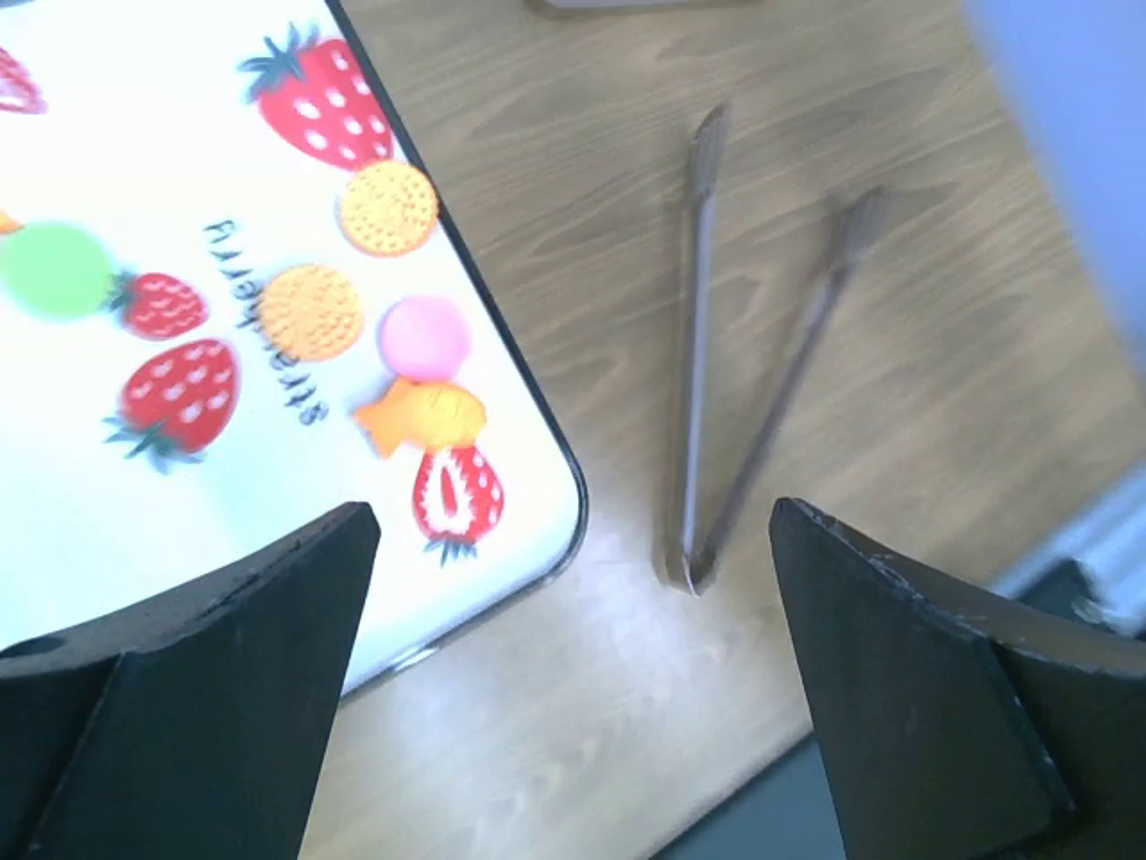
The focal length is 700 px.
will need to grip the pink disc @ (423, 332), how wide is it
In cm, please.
4.5 cm
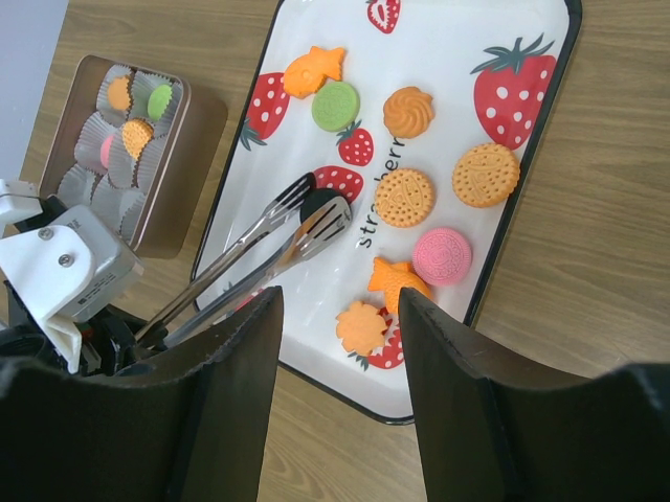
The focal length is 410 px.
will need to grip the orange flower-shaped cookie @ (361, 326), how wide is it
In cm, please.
3.9 cm
